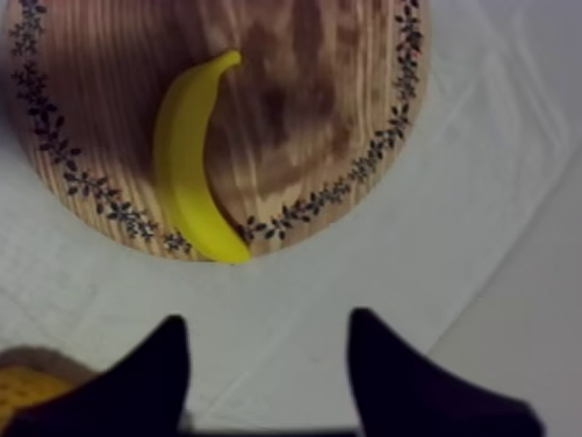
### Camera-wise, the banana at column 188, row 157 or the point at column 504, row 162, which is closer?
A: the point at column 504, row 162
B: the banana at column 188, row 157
B

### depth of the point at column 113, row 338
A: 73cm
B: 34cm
B

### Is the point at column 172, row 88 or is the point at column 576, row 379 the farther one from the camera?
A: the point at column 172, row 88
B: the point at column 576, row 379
B

